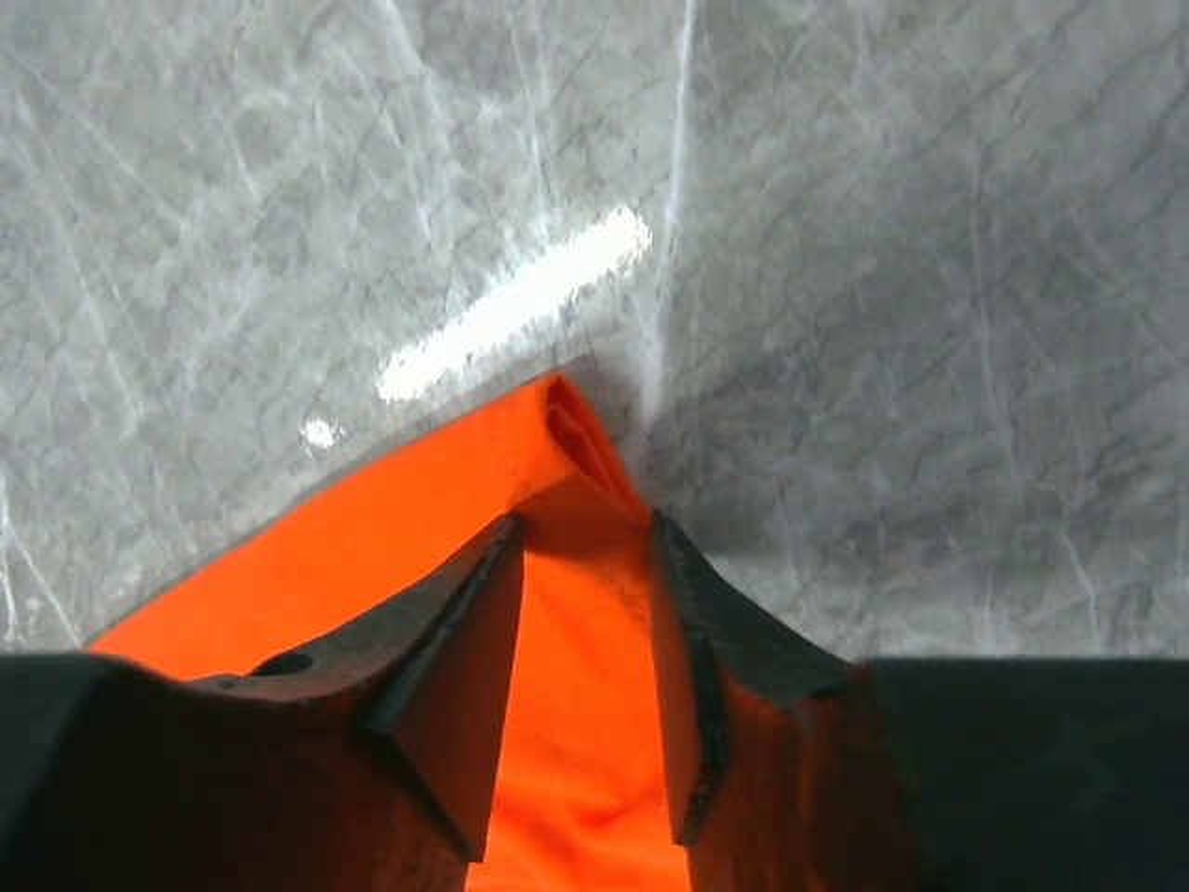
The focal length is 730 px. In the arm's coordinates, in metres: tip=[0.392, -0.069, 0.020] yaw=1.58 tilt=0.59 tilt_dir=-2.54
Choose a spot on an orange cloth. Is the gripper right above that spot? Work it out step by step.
Orange cloth: pixel (580, 822)
Spot straight below the gripper: (586, 528)
Error right in the picture ≈ -0.001 m
Error up in the picture ≈ -0.082 m
Picture right, in the arm's axes = (cos(yaw), sin(yaw)) = (cos(1.58), sin(1.58)) = (-0.009, 1.000)
Picture up, in the arm's axes = (-sin(yaw), cos(yaw)) = (-1.000, -0.009)
Move = error right × picture right + error up × picture up = -0.001 × (-0.009, 1.000) + (-0.082) × (-1.000, -0.009) = (0.082, 0.000) m
Target = tip + move = (0.392, -0.069) + (0.082, 0.000) = (0.474, -0.069) m
Distance to move = √(0.082² + 0.000²) = 0.082 m
Lined up (within 0.02 m)? 0.082 ≥ 0.02, so no
